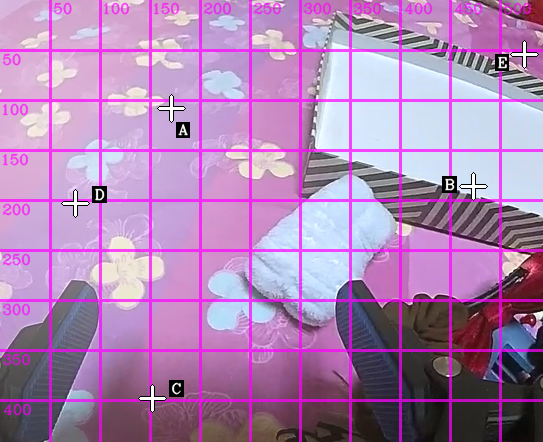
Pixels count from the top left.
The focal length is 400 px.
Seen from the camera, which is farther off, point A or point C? I think point A.
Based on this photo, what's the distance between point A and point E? Just about 536 mm.
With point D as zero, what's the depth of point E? My estimate is 264 mm.
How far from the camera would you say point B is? It's about 278 mm away.
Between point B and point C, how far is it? Around 258 mm.
